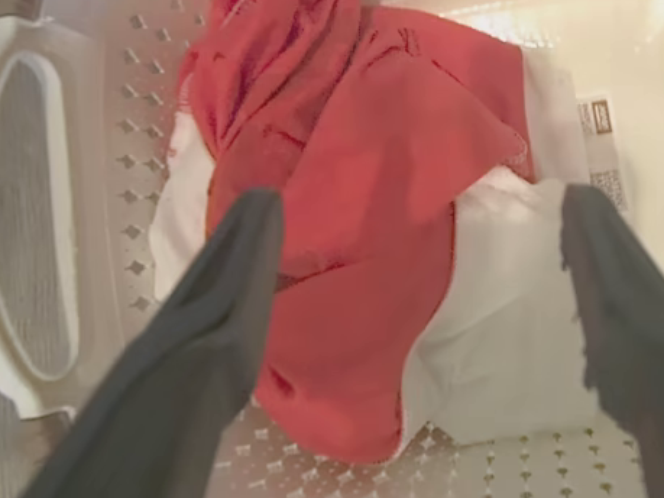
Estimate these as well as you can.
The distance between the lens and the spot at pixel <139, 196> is 28.8 centimeters.
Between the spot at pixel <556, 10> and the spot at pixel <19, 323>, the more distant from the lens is the spot at pixel <556, 10>.
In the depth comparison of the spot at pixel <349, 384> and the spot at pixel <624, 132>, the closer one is the spot at pixel <349, 384>.
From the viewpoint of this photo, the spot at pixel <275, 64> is 28.2 centimeters away.
